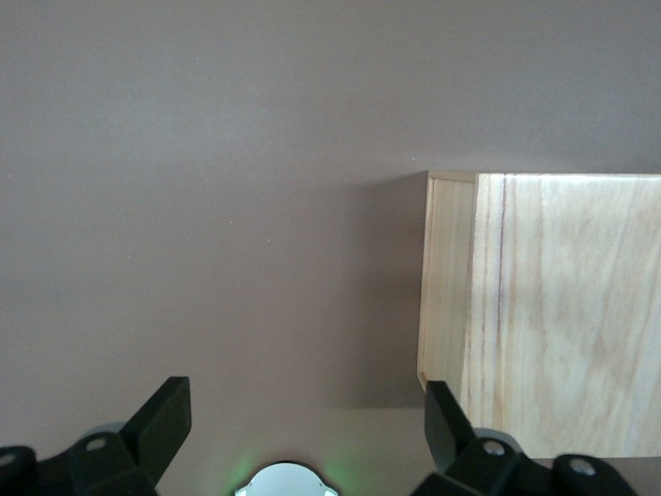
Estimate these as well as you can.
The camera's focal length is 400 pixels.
The point at x=137, y=57 and the cabinet located at x=547, y=310: distance? [millimetres] Tell me briefly. 646 mm or so.
Distance, the point at x=24, y=270 to the point at x=306, y=75? [millimetres] Tell me briefly. 545 mm or so.
Which would the camera see as farther away: the point at x=85, y=340 or the cabinet located at x=547, y=310? Tell me briefly. The point at x=85, y=340 sits farther back.
